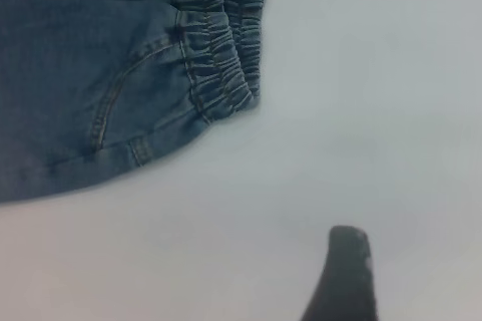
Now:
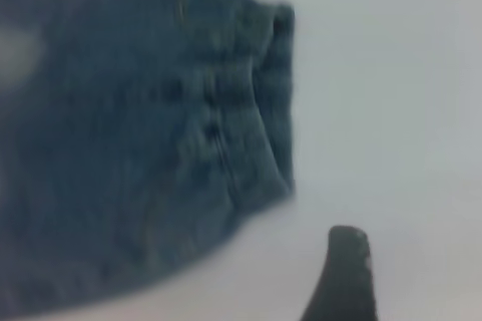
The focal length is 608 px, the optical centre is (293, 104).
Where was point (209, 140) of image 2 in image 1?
[173, 44]
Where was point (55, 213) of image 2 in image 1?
[0, 106]
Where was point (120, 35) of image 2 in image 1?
out of view
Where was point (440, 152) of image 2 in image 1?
[412, 74]
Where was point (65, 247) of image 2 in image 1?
[9, 142]
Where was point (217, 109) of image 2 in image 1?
[183, 13]
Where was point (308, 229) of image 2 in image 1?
[271, 140]
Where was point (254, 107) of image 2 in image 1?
[221, 14]
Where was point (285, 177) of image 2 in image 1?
[250, 87]
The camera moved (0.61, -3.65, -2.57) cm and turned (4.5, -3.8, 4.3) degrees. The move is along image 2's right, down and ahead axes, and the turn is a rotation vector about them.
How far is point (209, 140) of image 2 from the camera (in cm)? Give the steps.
Same point in image 1: (173, 44)
Lens distortion: small
Corrected for the turn = (173, 44) rotated by (-4.5, 3.8, -4.3) degrees = (212, 100)
Parallax in y = 100 - 140 = -40 px
Pixels from centre = 100 - 104 = -4 px
Depth = (focal length * move down - pixels from centre * move ahead) / parallax = (608 * (-3.65) - (-4) * (-2.57)) / (-40) = (-2219.2 - 10.28) / (-40) = -2229.48 / (-40) = 55.7 cm
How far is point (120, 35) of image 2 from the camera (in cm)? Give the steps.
Same point in image 1: out of view, so can't triangulate
Depth ≈ 64.6 cm
